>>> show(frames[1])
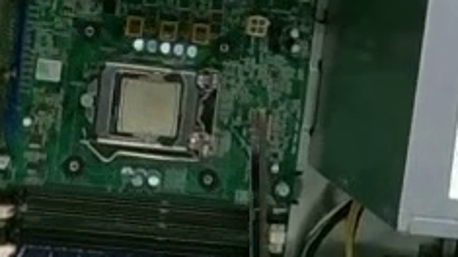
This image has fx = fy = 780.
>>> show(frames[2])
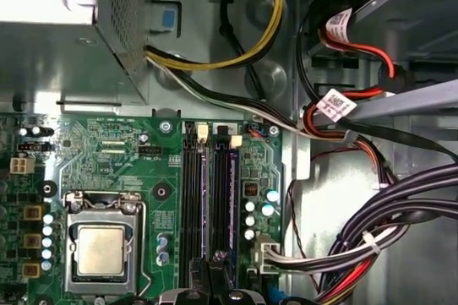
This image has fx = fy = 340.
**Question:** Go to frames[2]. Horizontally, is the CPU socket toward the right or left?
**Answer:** Left.

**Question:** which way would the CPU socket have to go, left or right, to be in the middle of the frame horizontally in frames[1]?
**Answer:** Right.

